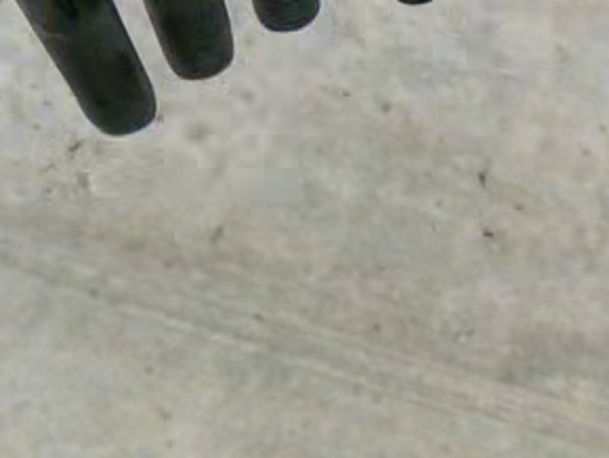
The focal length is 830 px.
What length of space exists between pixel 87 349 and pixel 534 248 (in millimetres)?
284

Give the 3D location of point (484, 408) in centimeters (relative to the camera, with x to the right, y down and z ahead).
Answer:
(10.8, 10.9, 48.4)

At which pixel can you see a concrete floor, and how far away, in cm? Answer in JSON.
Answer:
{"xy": [221, 429], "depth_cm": 49.8}

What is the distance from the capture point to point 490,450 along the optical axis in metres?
0.475

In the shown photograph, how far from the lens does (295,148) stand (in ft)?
1.807

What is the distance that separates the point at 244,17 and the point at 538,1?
201 millimetres

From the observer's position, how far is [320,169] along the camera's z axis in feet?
1.785

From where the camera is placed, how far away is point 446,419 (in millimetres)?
484

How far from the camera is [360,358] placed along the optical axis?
0.503 m

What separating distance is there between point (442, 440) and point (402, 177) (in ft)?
0.558

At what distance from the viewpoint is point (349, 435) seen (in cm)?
48.8

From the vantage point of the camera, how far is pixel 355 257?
1.716 ft

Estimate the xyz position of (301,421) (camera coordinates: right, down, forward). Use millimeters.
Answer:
(-2, 116, 494)

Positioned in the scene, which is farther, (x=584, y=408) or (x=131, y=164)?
(x=131, y=164)

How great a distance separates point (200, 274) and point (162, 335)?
44 millimetres

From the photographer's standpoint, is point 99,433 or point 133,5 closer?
point 99,433

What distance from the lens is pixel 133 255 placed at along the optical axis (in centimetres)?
53.9
